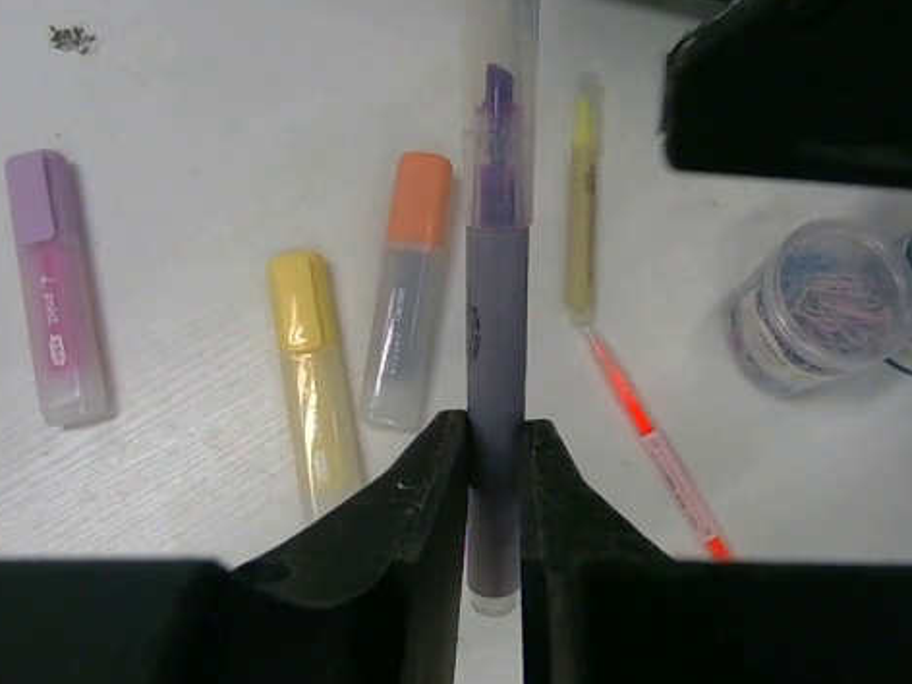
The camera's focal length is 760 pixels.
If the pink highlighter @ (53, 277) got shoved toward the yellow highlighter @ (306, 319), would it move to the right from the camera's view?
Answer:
yes
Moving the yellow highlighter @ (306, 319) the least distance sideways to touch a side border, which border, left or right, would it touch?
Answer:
left
